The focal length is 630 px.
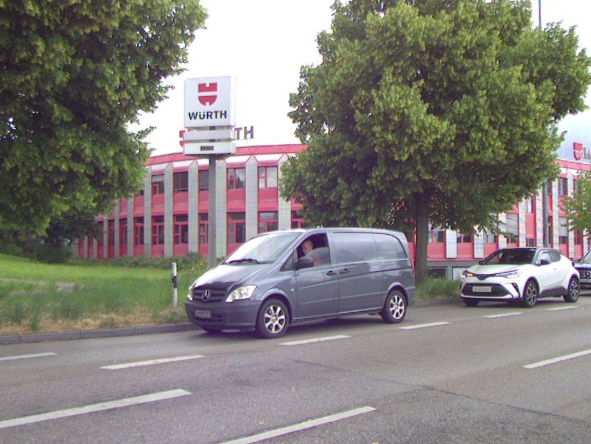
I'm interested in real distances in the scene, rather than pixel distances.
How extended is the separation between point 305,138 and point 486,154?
237 inches

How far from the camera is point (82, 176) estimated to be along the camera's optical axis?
1161 centimetres

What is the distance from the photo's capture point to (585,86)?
19.8 metres

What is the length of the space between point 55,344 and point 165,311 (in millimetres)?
3118

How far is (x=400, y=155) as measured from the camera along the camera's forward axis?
1663 cm

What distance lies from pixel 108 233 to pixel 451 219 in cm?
3297

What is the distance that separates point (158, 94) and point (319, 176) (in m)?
7.78

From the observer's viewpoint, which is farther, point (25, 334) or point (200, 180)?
point (200, 180)

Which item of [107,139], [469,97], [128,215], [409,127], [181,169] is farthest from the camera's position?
[128,215]

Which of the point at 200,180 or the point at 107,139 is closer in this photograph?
the point at 107,139

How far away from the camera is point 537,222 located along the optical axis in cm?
4533

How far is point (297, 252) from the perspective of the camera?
12376mm

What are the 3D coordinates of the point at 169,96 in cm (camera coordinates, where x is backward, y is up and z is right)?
(-1232, 236, -248)

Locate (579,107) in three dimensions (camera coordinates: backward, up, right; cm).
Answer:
(-2004, 332, 850)

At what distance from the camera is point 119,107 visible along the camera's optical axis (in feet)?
38.0

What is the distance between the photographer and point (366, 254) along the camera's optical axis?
12.1 m

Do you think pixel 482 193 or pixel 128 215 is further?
pixel 128 215

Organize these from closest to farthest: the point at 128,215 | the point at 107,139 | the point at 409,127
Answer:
1. the point at 107,139
2. the point at 409,127
3. the point at 128,215

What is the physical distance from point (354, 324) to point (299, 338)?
8.00 feet

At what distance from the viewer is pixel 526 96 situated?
57.0 ft

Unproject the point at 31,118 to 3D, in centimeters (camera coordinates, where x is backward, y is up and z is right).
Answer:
(-1149, 186, -493)

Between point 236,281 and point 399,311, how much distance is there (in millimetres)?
3837

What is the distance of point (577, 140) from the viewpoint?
167ft
